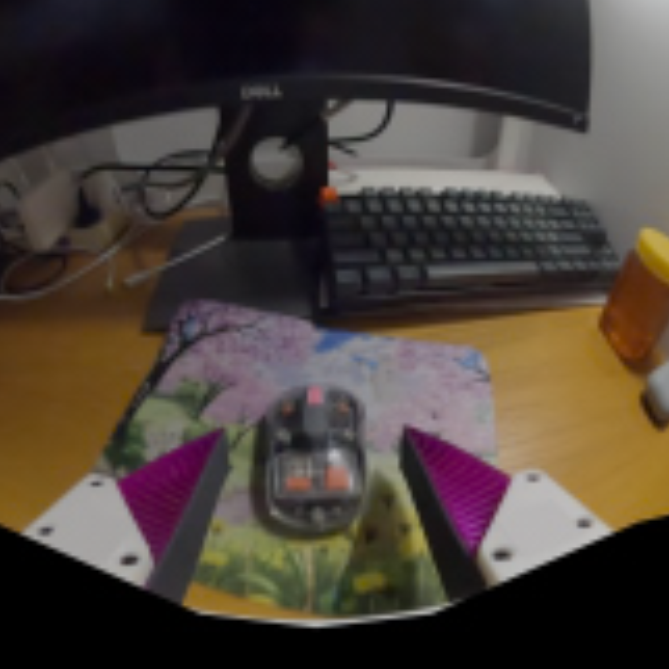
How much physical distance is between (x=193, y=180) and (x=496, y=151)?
0.422 metres

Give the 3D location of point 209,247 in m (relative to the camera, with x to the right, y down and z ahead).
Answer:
(-0.135, -0.093, 0.371)

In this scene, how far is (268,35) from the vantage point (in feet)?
0.545

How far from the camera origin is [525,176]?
1.487ft

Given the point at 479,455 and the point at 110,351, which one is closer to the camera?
the point at 479,455

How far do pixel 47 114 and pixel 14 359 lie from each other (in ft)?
0.784

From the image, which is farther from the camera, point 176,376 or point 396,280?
point 396,280

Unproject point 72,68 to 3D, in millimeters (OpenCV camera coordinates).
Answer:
(-183, -180, 147)

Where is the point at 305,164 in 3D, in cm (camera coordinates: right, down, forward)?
(-2.7, -16.6, 32.7)

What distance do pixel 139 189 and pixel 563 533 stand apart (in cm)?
52.3

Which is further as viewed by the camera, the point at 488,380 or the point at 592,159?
the point at 592,159

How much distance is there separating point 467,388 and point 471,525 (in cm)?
18.6

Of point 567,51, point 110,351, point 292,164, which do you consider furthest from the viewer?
point 292,164

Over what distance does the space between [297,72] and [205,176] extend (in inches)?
6.17

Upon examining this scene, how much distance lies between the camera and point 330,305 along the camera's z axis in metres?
0.293

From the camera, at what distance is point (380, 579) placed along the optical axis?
0.551ft

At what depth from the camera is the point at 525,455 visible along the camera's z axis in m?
0.224

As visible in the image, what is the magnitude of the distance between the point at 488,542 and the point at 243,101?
257 millimetres

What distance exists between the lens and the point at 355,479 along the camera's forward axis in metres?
0.190

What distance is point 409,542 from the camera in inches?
7.24

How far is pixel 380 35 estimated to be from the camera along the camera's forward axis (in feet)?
0.567

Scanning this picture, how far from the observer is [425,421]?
24.3cm

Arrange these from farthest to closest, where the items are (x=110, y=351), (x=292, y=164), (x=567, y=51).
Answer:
(x=292, y=164) > (x=110, y=351) > (x=567, y=51)
